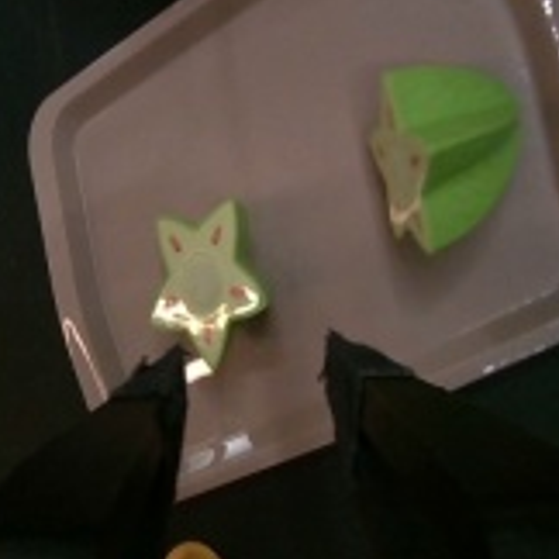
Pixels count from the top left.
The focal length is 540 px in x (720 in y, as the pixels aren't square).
Which is at a greater distance from the camera, the point at column 191, row 129 or the star slice at column 208, row 274?
Out of the point at column 191, row 129 and the star slice at column 208, row 274, the one further from the camera is the point at column 191, row 129.
Between the point at column 526, row 15 and the point at column 115, row 457, which is nearer the lens?
From the camera's viewpoint, the closer of the point at column 115, row 457 and the point at column 526, row 15 is the point at column 115, row 457.
At what distance from the camera does the point at column 53, row 457 appear, in inches?
The distance from the camera to the point at column 53, row 457 comes out to 3.4 inches.
What's the 3D distance the point at column 312, row 498 to the point at column 526, row 15, in inches?
The point at column 312, row 498 and the point at column 526, row 15 sit about 6.6 inches from each other.
